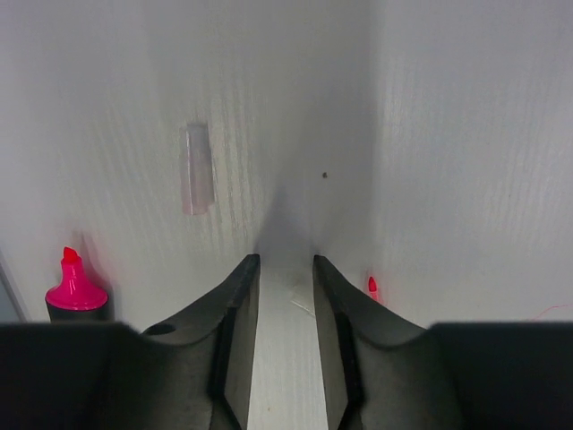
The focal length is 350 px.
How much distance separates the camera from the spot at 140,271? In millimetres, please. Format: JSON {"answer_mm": 161}
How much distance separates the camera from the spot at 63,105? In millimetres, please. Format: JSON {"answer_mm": 133}
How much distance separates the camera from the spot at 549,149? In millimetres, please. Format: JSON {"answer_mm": 124}
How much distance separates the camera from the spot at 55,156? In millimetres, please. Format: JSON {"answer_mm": 142}
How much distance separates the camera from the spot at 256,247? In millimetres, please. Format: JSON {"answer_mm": 150}
